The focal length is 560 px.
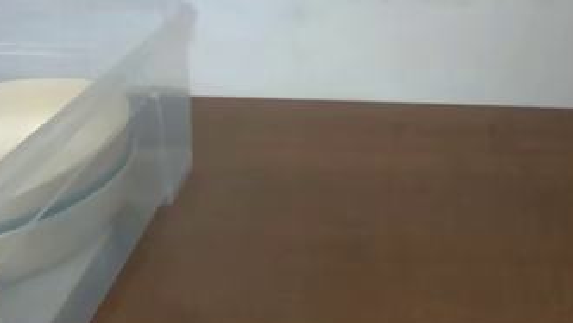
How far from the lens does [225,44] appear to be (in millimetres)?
615

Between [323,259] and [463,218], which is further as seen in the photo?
[463,218]

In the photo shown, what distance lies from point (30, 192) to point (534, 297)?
294 millimetres

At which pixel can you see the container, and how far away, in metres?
(151, 90), 0.384 metres

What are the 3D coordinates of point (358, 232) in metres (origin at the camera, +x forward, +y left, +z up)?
(0.411, -0.054, -0.052)

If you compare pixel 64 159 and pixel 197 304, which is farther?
pixel 197 304

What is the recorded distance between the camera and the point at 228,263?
0.390m

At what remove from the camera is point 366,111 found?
0.597 metres

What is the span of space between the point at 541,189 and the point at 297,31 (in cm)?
29.6

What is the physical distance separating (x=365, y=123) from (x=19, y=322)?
360mm

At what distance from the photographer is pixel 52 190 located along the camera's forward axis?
12.21 inches

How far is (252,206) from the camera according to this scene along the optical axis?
1.478 feet

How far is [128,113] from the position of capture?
35.5cm

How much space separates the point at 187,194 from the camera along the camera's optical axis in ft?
1.548

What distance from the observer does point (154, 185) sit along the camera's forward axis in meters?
0.427

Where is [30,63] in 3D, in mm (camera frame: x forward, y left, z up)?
(500, 210, 82)

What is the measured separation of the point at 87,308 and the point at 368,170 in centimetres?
24.5

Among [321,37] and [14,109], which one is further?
[321,37]
